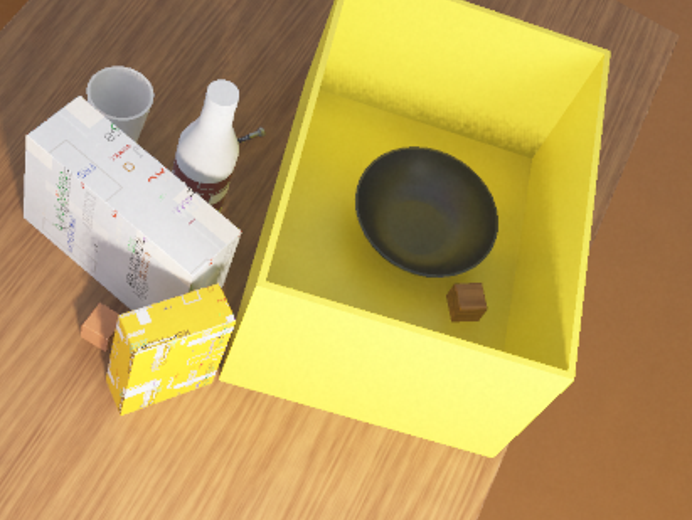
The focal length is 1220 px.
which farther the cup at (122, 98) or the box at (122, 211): the cup
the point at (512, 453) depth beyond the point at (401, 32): 0.8 meters
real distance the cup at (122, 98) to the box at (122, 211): 0.2 meters
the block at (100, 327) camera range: 1.2 meters
